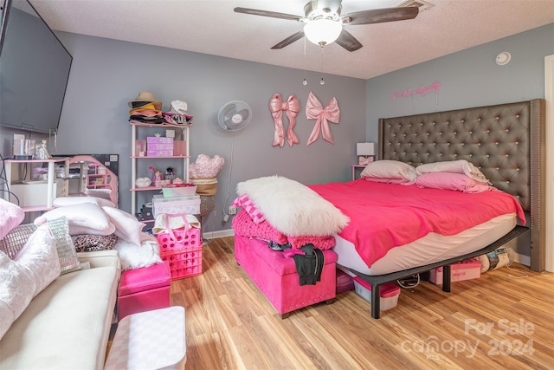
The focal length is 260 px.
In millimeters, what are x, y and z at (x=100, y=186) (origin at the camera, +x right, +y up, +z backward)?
(-1897, -19, -2836)

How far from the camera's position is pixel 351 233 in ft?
5.57

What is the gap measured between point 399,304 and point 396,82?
3.19 meters

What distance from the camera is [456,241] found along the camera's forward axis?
6.45 feet

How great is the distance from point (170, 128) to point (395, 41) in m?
2.72

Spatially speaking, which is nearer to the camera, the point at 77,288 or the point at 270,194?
the point at 77,288

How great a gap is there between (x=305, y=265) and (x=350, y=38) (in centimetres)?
181

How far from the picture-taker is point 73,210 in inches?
63.6

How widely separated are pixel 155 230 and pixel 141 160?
3.91 ft

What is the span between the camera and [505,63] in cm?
277

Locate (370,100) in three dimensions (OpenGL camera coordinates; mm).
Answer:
(1539, 1389, -4355)

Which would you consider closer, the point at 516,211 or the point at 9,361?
the point at 9,361

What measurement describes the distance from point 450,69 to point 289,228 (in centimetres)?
305

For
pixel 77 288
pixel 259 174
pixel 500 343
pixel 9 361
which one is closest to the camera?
pixel 9 361

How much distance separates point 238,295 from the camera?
208 cm

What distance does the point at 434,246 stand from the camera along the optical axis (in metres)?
1.85

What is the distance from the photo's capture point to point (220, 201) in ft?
11.5

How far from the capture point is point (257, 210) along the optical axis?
2.11 m

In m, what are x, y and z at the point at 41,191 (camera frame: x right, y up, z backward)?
(-1.71, -0.05, -1.91)

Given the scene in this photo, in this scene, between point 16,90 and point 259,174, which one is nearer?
point 16,90

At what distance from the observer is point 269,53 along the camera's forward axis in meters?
3.21

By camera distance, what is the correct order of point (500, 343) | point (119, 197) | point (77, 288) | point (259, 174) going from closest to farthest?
1. point (77, 288)
2. point (500, 343)
3. point (119, 197)
4. point (259, 174)

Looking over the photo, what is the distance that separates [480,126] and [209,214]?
3335 mm
